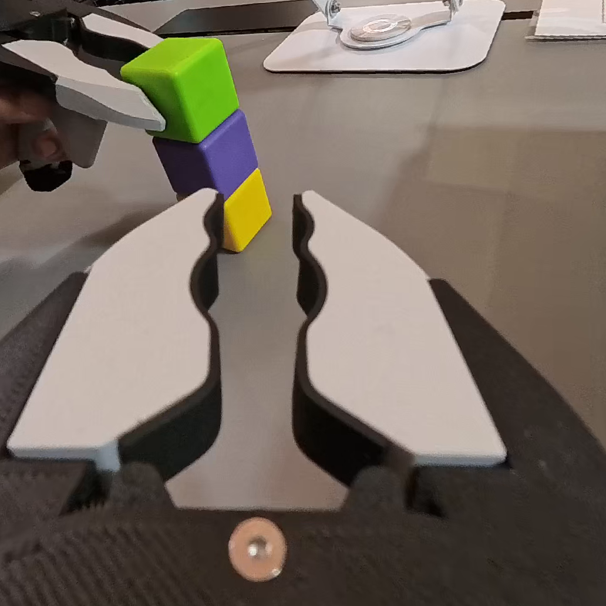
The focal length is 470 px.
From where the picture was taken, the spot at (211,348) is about 8.1 centimeters away.
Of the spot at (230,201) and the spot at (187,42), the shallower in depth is the spot at (187,42).
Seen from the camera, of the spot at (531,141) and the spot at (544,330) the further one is the spot at (531,141).
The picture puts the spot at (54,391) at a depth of 7.1 centimeters.
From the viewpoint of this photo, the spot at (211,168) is 24.8 centimeters away.
